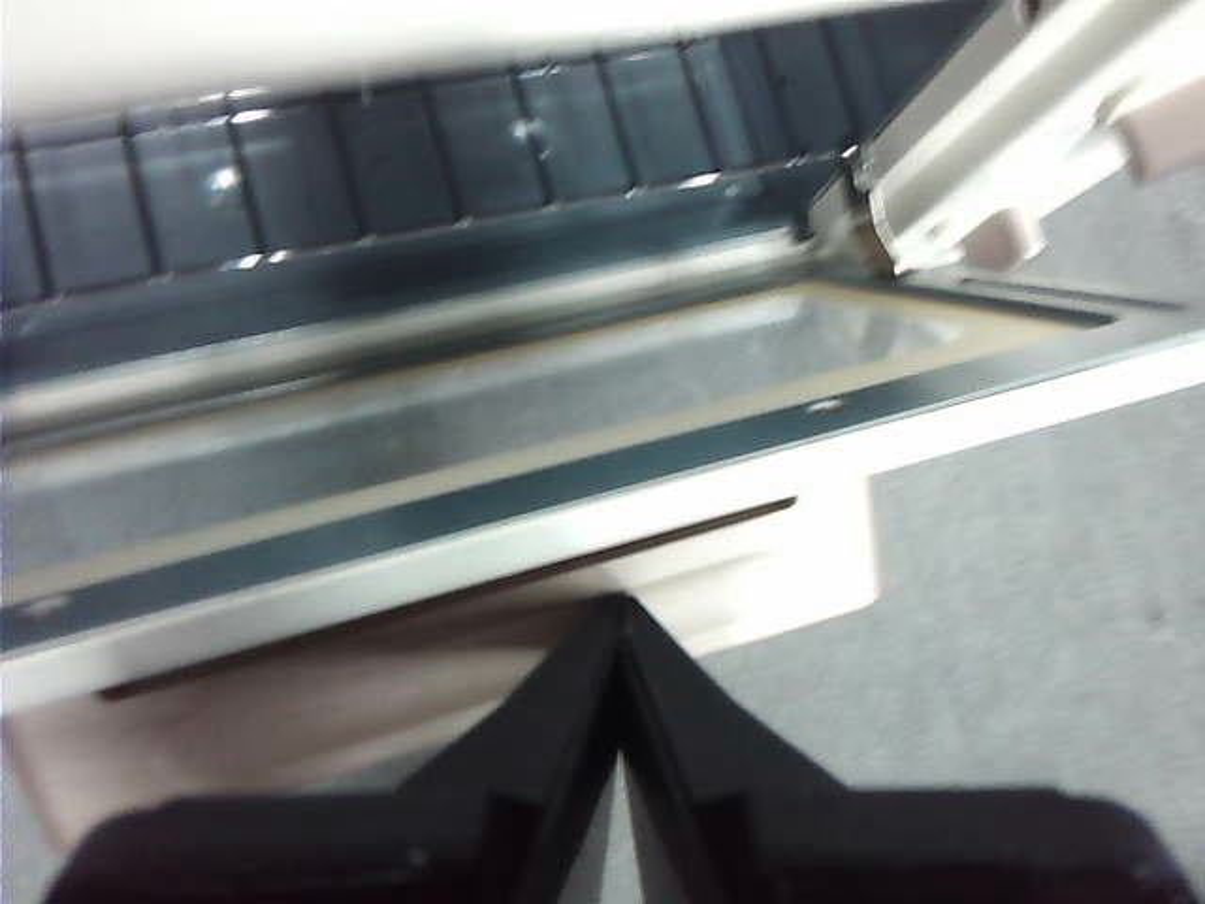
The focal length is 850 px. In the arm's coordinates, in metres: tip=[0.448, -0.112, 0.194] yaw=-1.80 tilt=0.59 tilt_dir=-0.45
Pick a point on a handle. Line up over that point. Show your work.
Handle: pixel (473, 680)
Going straight down, the gripper lands at: (546, 646)
Offset right in the image ≈ -0.022 m
Offset up in the image ≈ -0.004 m
Image right, in the arm's axes = (cos(yaw), sin(yaw)) = (cos(-1.80), sin(-1.80)) = (-0.227, -0.974)
Image up, in the arm's axes = (-sin(yaw), cos(yaw)) = (0.974, -0.227)
Move = offset right × image right + offset up × image up = -0.022 × (-0.227, -0.974) + (-0.004) × (0.974, -0.227) = (0.001, 0.022) m
Goal = tip + move = (0.448, -0.112) + (0.001, 0.022) = (0.449, -0.090) m
Length of the move = √(0.001² + 0.022²) = 0.022 m
Lined up before moving (within 0.02 m)? 0.022 ≥ 0.02, so no
